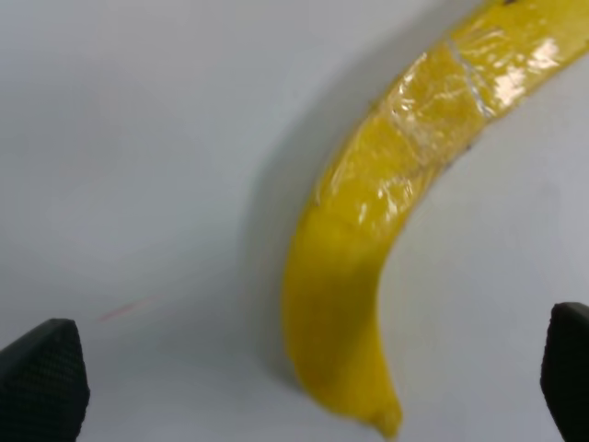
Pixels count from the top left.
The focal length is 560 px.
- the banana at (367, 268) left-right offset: 19 millimeters right
